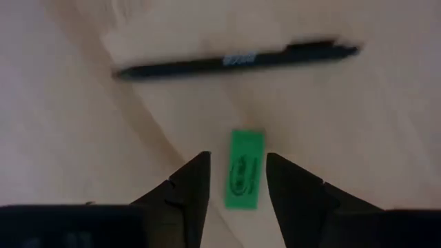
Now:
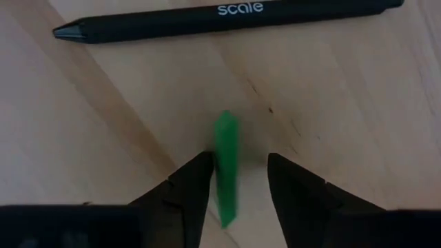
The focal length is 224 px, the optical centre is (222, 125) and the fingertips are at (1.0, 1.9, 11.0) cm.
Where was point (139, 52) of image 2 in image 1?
[168, 87]
